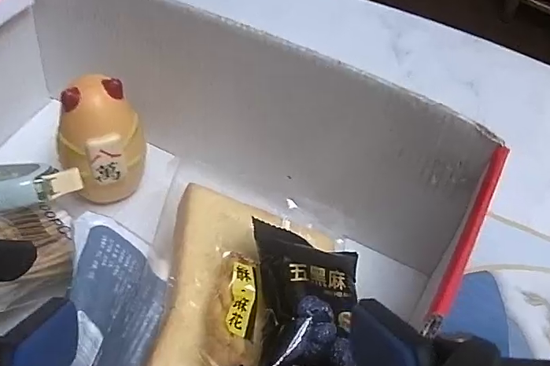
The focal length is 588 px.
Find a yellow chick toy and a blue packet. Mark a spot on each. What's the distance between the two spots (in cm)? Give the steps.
Yellow chick toy: pixel (103, 138), depth ≈ 29.7 cm
Blue packet: pixel (112, 295), depth ≈ 24.1 cm
Difference in the image plane ≈ 7.1 cm
Depth difference = 29.7 - 24.1 = 5.6 cm
Total distance = sqrt(difference in the image plane^2 + depth difference^2) = sqrt(7.1^2 + 5.6^2) = 9.0 cm
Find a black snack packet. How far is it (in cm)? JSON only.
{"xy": [303, 310], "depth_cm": 23.5}
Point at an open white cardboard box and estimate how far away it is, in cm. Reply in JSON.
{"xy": [252, 75], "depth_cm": 28.9}
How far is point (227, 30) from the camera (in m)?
0.280
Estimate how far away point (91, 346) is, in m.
0.221
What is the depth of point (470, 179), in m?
0.250
